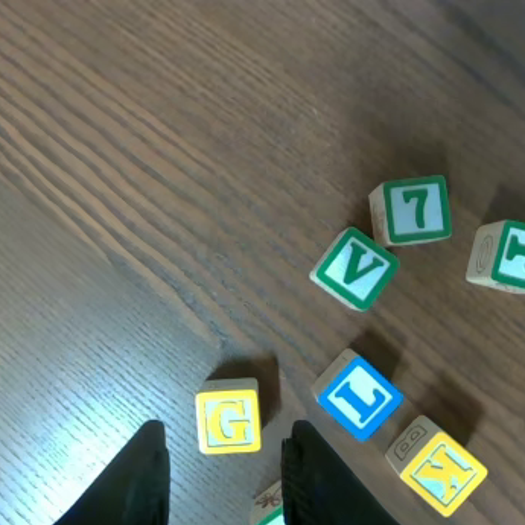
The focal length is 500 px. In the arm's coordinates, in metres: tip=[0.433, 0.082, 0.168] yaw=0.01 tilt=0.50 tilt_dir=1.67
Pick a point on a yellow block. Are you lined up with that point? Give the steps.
Yellow block: at (446, 472)
Spot straight below the gripper: (235, 350)
Offset right in the image ≈ 0.100 m
Offset up in the image ≈ -0.053 m
Image right, in the arm's axes = (cos(yaw), sin(yaw)) = (cos(0.01), sin(0.01)) = (1.000, 0.010)
Image up, in the arm's axes = (-sin(yaw), cos(yaw)) = (-0.010, 1.000)
Move = offset right × image right + offset up × image up = 0.100 × (1.000, 0.010) + (-0.053) × (-0.010, 1.000) = (0.101, -0.052) m
New position = tip + move = (0.433, 0.082) + (0.101, -0.052) = (0.534, 0.030) m
Length of the move = √(0.101² + (-0.052)²) = 0.114 m
Lined up (within 0.02 m)? 0.114 ≥ 0.02, so no
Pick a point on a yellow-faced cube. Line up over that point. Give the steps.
Yellow-faced cube: at (225, 400)
Spot straight below the gripper: (235, 350)
Offset right in the image ≈ -0.004 m
Offset up in the image ≈ -0.021 m
Image right, in the arm's axes = (cos(yaw), sin(yaw)) = (cos(0.01), sin(0.01)) = (1.000, 0.010)
Image up, in the arm's axes = (-sin(yaw), cos(yaw)) = (-0.010, 1.000)
Move = offset right × image right + offset up × image up = -0.004 × (1.000, 0.010) + (-0.021) × (-0.010, 1.000) = (-0.004, -0.021) m
New position = tip + move = (0.433, 0.082) + (-0.004, -0.021) = (0.429, 0.061) m
Length of the move = √((-0.004)² + (-0.021)²) = 0.021 m
Lined up before moving (within 0.02 m)? 0.021 ≥ 0.02, so no
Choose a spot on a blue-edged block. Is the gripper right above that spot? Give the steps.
Blue-edged block: at (358, 396)
Spot straight below the gripper: (235, 350)
Offset right in the image ≈ 0.059 m
Offset up in the image ≈ -0.018 m
Image right, in the arm's axes = (cos(yaw), sin(yaw)) = (cos(0.01), sin(0.01)) = (1.000, 0.010)
Image up, in the arm's axes = (-sin(yaw), cos(yaw)) = (-0.010, 1.000)
Move = offset right × image right + offset up × image up = 0.059 × (1.000, 0.010) + (-0.018) × (-0.010, 1.000) = (0.059, -0.017) m
New position = tip + move = (0.433, 0.082) + (0.059, -0.017) = (0.492, 0.065) m
Length of the move = √(0.059² + (-0.017)²) = 0.061 m
Lined up (within 0.02 m)? 0.061 ≥ 0.02, so no
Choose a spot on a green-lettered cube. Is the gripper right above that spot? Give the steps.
Green-lettered cube: at (358, 265)
Spot straight below the gripper: (235, 350)
Offset right in the image ≈ 0.059 m
Offset up in the image ≈ 0.044 m
Image right, in the arm's axes = (cos(yaw), sin(yaw)) = (cos(0.01), sin(0.01)) = (1.000, 0.010)
Image up, in the arm's axes = (-sin(yaw), cos(yaw)) = (-0.010, 1.000)
Move = offset right × image right + offset up × image up = 0.059 × (1.000, 0.010) + 0.044 × (-0.010, 1.000) = (0.059, 0.045) m
New position = tip + move = (0.433, 0.082) + (0.059, 0.045) = (0.492, 0.127) m
Length of the move = √(0.059² + 0.045²) = 0.074 m
Lined up (within 0.02 m)? 0.074 ≥ 0.02, so no
